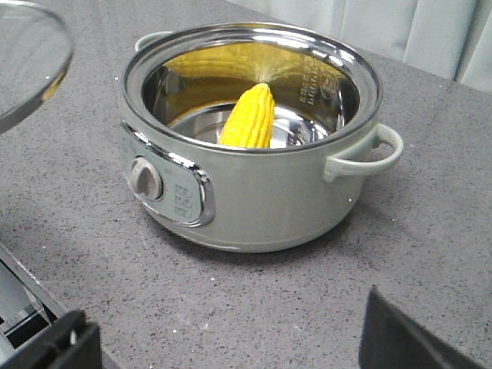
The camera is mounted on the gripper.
forward reach from the fingertips to the yellow corn located at (247, 126) (m) = 0.350
L/R offset from the fingertips to the yellow corn located at (247, 126) (m) = right by 0.022
